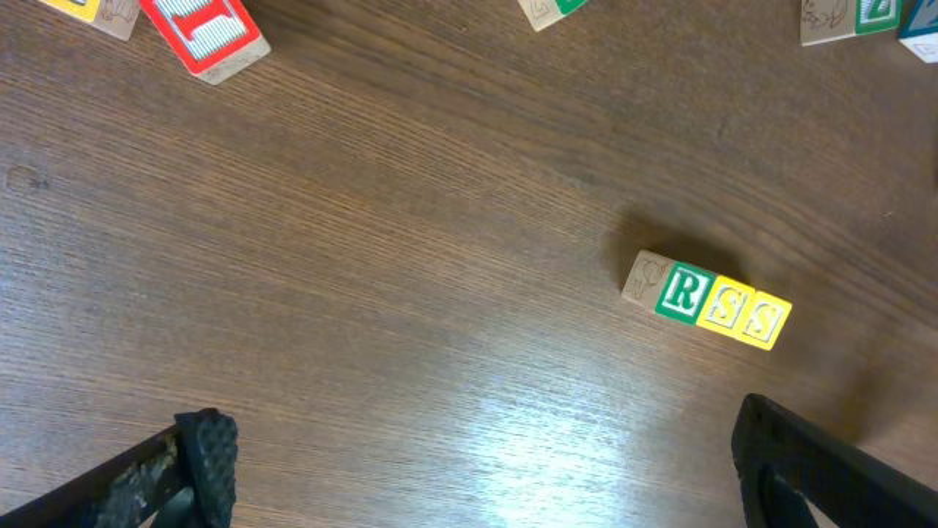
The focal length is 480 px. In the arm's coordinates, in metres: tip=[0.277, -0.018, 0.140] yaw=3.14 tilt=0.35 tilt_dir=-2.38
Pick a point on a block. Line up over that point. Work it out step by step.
Block: at (650, 272)
Where the gripper would land: (389, 268)
Error right in the picture ≈ 0.141 m
Error up in the picture ≈ -0.006 m
Picture right, in the arm's axes = (cos(yaw), sin(yaw)) = (cos(3.14), sin(3.14)) = (-1.000, 0.002)
Picture up, in the arm's axes = (-sin(yaw), cos(yaw)) = (-0.002, -1.000)
Move = error right · picture right + error up · picture up = 0.141 · (-1.000, 0.002) + (-0.006) · (-0.002, -1.000) = (-0.141, 0.006) m
Target = tip + move = (0.277, -0.018) + (-0.141, 0.006) = (0.136, -0.012) m
Length of the move = √((-0.141)² + 0.006²) = 0.141 m
Lined up to begin with (within 0.02 m)? 0.141 ≥ 0.02, so no
